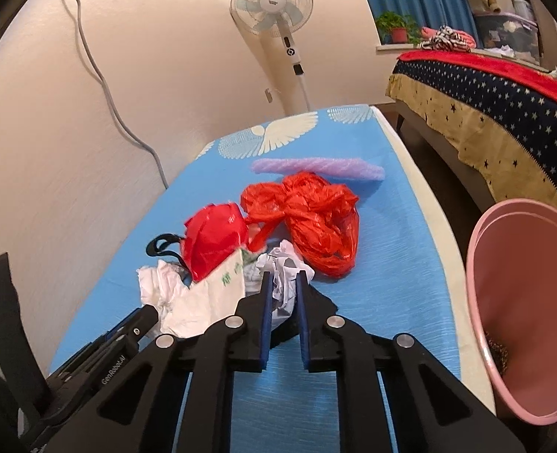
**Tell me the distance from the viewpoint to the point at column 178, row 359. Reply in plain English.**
In this image, the depth of the point at column 178, row 359 is roughly 63 millimeters.

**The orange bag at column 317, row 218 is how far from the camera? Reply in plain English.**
Along the camera's viewing axis, the orange bag at column 317, row 218 is 188 millimeters out.

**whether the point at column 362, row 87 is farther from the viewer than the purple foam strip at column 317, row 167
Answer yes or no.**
Yes

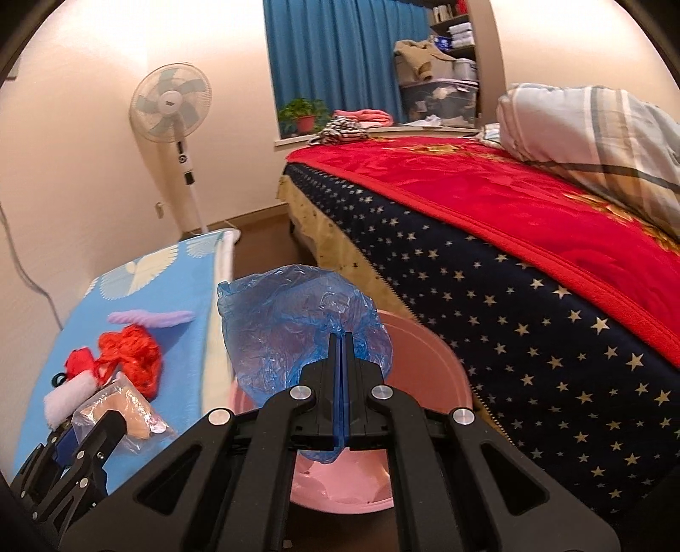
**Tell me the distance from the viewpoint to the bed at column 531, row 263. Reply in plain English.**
The bed at column 531, row 263 lies at roughly 163 millimeters from the camera.

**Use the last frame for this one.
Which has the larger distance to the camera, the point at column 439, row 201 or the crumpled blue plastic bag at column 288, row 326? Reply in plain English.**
Seen from the camera, of the point at column 439, row 201 and the crumpled blue plastic bag at column 288, row 326 the further one is the point at column 439, row 201.

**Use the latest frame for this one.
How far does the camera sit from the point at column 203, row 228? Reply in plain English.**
The range from the camera to the point at column 203, row 228 is 1371 millimeters.

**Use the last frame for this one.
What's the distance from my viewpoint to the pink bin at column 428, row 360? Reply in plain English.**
Measured from the camera, the pink bin at column 428, row 360 is 301 millimeters away.

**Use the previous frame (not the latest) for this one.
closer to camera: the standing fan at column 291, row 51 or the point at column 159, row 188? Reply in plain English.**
Of the standing fan at column 291, row 51 and the point at column 159, row 188, the camera is closer to the point at column 159, row 188.

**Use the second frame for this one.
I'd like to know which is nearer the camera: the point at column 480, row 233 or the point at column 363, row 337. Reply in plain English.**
Measured from the camera, the closer of the point at column 480, row 233 and the point at column 363, row 337 is the point at column 363, row 337.

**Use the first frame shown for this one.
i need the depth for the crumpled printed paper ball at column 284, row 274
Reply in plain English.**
The depth at the crumpled printed paper ball at column 284, row 274 is 129 millimeters.

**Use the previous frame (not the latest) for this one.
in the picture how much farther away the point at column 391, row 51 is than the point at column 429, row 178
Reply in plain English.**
Along the optical axis, the point at column 391, row 51 is offset behind the point at column 429, row 178 by 287 millimeters.

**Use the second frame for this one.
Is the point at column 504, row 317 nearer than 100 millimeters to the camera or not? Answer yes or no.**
No

